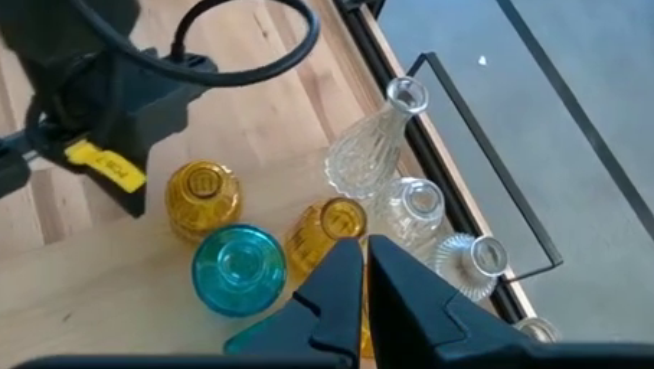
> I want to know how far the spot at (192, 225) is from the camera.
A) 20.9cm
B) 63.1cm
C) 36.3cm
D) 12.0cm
C) 36.3cm
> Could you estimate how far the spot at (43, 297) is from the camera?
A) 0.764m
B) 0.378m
B) 0.378m
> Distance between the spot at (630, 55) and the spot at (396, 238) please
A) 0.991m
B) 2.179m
B) 2.179m
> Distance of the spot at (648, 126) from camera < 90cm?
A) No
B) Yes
A) No
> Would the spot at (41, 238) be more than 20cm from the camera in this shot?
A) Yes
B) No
A) Yes
